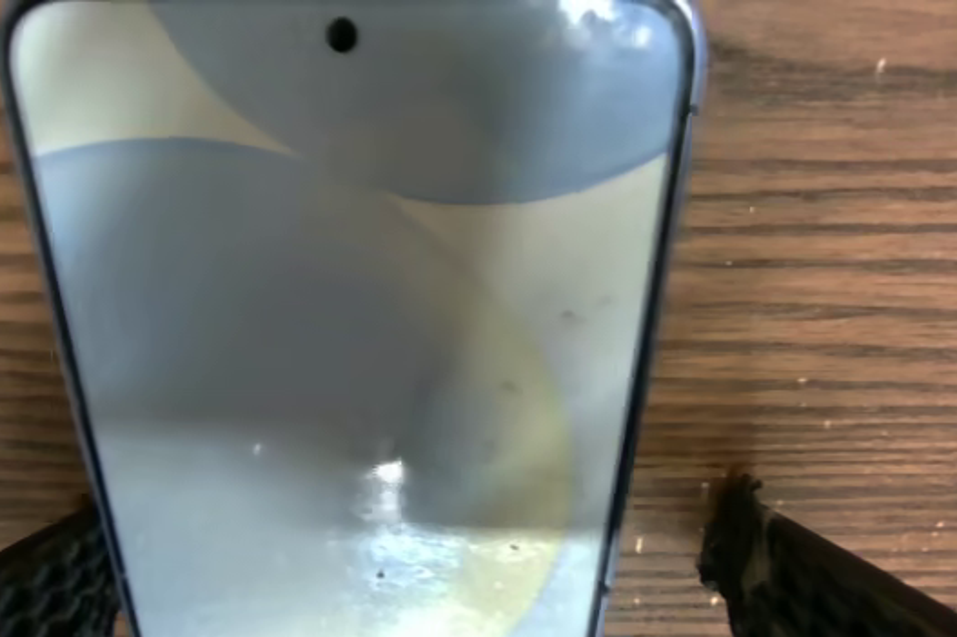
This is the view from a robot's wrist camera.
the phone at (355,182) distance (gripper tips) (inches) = 2.2
